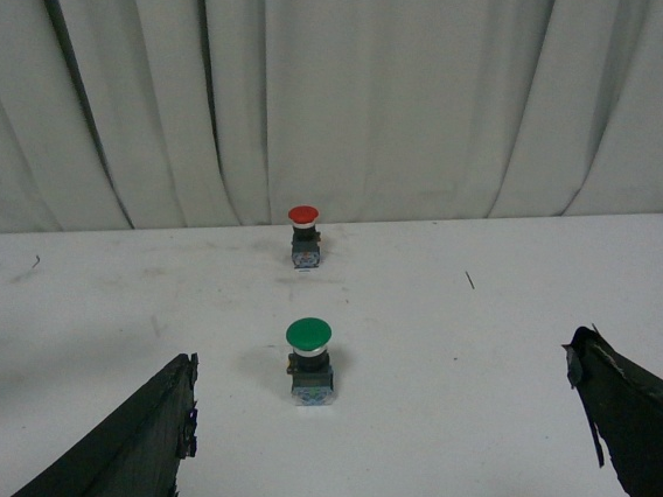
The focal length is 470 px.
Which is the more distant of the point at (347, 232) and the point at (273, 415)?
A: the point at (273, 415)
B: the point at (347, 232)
B
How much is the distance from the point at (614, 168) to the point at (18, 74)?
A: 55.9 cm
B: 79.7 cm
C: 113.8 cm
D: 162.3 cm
B
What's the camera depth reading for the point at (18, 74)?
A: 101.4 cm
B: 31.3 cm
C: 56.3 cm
C
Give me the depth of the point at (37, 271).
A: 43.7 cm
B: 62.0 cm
B
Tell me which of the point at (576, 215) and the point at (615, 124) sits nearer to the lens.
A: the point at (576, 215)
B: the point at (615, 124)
B
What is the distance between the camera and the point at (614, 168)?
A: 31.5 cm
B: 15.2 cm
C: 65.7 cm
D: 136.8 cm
C
